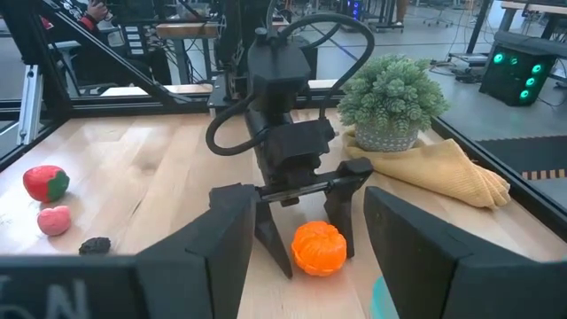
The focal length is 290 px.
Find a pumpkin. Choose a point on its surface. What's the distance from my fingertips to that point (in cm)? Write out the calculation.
Where the fingertips would meet: at (310, 205), depth ≈ 10.9 cm
Pumpkin: at (318, 248), depth ≈ 26.1 cm
Forward = object depth − fingertip depth = 26.1 − 10.9 = 15.2 cm
Right of the fingertips ≈ 2.2 cm
Down from the fingertips ≈ 6.5 cm
Straight-line distance = √(forward² + right² + down²) = √(15.2² + 2.2² + 6.5²) = 16.7 cm
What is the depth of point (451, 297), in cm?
6.2
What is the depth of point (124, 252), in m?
0.300
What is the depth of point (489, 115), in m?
2.565
